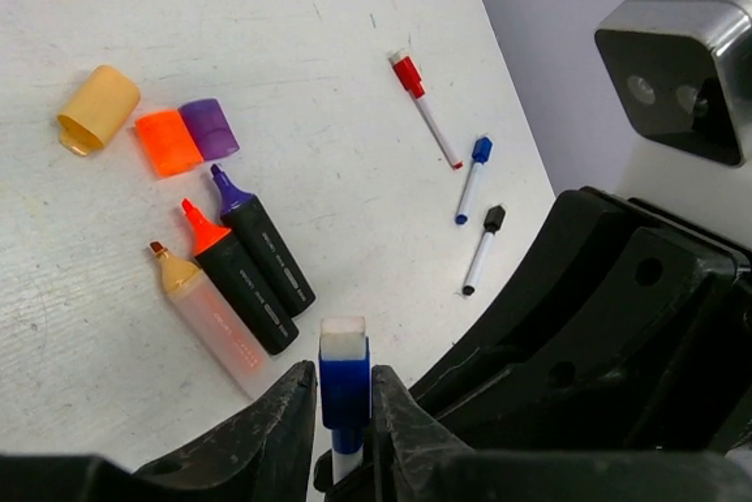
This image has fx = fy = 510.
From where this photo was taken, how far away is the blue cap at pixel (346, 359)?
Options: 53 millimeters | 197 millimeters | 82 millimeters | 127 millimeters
127 millimeters
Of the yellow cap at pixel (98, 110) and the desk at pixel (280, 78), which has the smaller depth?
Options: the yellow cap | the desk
the yellow cap
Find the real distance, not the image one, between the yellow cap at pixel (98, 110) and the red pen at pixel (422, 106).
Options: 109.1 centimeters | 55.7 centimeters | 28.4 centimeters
28.4 centimeters
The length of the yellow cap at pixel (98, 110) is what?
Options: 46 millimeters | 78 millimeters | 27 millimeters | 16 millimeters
46 millimeters
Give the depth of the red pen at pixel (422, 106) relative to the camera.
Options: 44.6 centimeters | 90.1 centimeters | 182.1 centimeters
44.6 centimeters
